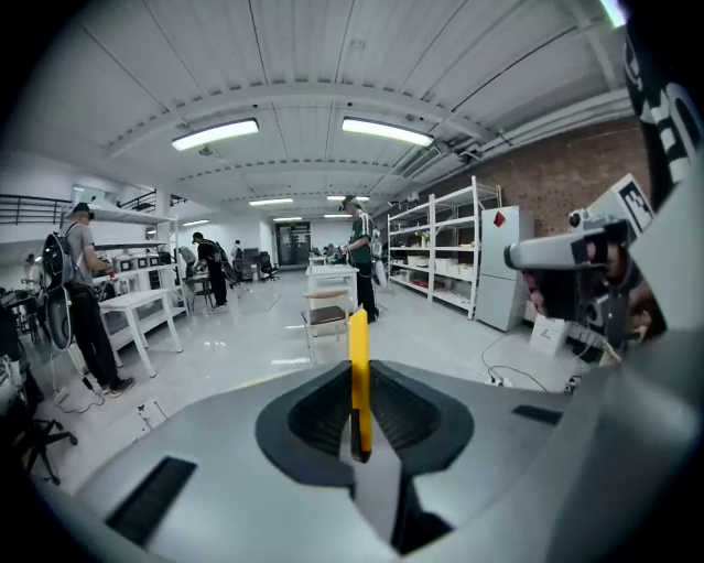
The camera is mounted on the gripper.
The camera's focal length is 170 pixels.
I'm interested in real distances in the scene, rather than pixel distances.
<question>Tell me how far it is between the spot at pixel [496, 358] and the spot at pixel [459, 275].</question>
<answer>1367 millimetres</answer>
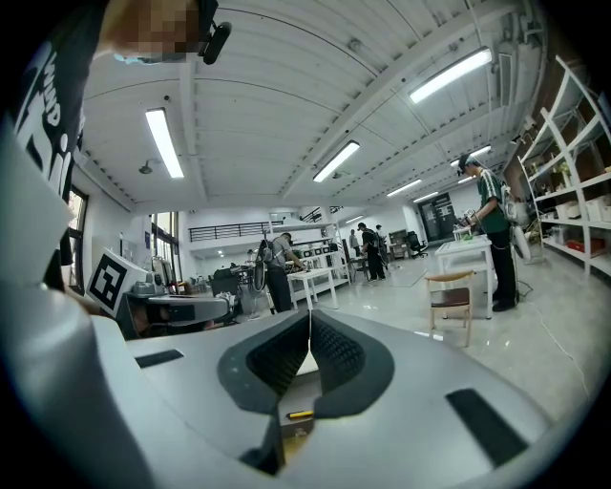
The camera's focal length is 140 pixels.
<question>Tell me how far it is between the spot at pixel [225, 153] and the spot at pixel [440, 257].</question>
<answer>3351 millimetres</answer>
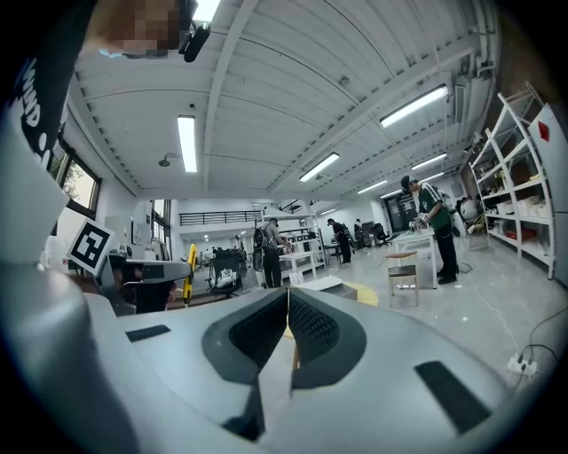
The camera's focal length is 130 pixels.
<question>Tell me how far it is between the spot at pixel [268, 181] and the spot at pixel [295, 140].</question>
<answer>1712 millimetres</answer>
